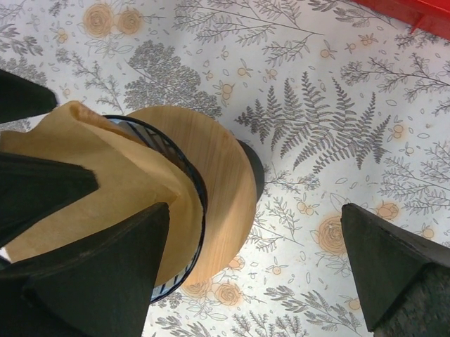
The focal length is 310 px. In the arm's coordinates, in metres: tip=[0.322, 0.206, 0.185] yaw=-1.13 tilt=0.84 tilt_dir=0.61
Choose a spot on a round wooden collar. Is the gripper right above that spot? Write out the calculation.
Round wooden collar: pixel (212, 150)
Spot straight below the gripper: (288, 180)
Offset right in the picture ≈ -0.033 m
Offset up in the picture ≈ 0.030 m
Picture right, in the arm's axes = (cos(yaw), sin(yaw)) = (cos(-1.13), sin(-1.13)) = (0.427, -0.904)
Picture up, in the arm's axes = (-sin(yaw), cos(yaw)) = (0.904, 0.427)
Move = offset right · picture right + offset up · picture up = -0.033 · (0.427, -0.904) + 0.030 · (0.904, 0.427) = (0.013, 0.043) m
Target = tip + move = (0.322, 0.206) + (0.013, 0.043) = (0.335, 0.249) m
Distance to move = √(0.013² + 0.043²) = 0.045 m
Lined up (within 0.02 m)? 0.045 ≥ 0.02, so no
